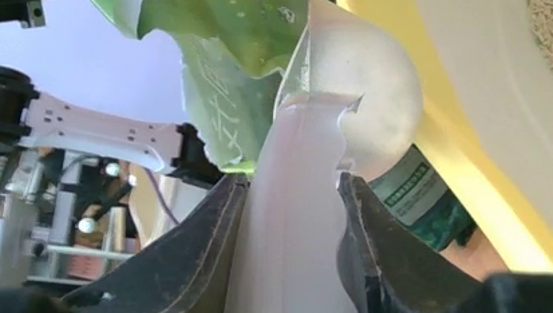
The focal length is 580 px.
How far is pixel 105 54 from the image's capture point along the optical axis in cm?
105.5

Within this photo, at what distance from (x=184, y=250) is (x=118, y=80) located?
1052 millimetres

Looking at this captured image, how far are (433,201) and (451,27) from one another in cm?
11.4

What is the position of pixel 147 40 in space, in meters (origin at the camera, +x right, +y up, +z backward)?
(-0.234, 0.213, -1.049)

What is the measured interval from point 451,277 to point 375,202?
38 millimetres

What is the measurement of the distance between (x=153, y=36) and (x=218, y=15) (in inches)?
30.61

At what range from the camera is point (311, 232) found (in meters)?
0.121

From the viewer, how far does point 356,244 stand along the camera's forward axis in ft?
0.323

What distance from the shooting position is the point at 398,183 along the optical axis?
0.377 metres

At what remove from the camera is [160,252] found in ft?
0.313

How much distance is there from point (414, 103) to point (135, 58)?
955 mm

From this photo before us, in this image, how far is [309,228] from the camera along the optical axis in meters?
0.122

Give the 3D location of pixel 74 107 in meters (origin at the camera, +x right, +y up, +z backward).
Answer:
(-0.259, 0.064, -0.743)

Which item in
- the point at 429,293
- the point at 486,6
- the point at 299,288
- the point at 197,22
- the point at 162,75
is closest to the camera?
the point at 429,293

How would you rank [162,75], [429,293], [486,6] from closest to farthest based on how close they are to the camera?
[429,293] → [486,6] → [162,75]

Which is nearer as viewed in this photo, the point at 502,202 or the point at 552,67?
the point at 502,202

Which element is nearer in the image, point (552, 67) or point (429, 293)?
point (429, 293)

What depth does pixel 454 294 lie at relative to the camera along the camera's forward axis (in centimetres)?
7.4

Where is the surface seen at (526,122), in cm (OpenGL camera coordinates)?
(12.4, 1.7, -28.0)

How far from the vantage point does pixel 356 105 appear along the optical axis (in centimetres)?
16.8

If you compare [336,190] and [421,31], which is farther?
[421,31]

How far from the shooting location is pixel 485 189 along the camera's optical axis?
0.228m

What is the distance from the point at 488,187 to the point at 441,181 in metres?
0.147
